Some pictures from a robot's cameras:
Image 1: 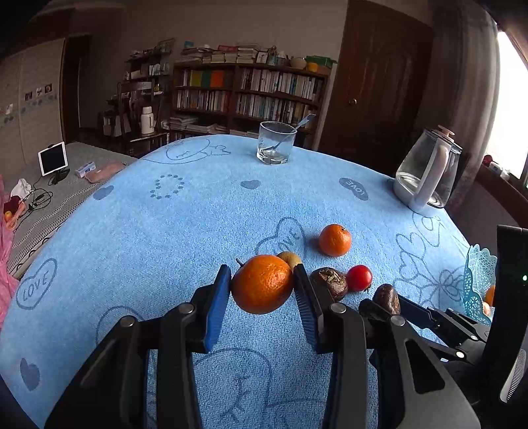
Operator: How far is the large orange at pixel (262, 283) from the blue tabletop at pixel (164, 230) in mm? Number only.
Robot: 155
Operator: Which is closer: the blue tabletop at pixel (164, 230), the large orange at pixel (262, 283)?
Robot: large orange
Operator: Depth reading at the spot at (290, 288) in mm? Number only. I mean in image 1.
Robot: 112
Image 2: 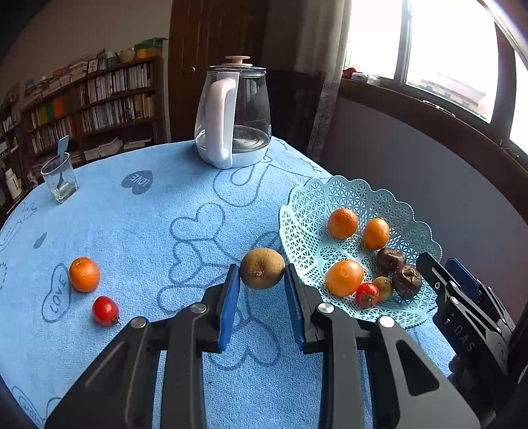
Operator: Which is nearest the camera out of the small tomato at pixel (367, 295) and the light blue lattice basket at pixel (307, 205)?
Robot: small tomato
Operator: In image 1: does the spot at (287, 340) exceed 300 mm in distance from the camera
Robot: no
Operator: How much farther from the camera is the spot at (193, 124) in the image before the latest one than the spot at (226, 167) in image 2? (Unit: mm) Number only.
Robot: 1668
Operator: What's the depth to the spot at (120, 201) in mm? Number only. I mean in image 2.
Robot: 262
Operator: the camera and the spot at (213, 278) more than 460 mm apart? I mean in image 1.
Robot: no
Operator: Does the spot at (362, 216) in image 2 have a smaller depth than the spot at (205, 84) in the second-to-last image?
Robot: yes
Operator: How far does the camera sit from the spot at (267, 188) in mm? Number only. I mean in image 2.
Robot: 318
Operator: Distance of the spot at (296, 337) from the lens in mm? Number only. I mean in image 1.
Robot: 148
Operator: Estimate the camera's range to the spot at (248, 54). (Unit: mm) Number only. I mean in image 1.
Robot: 1371
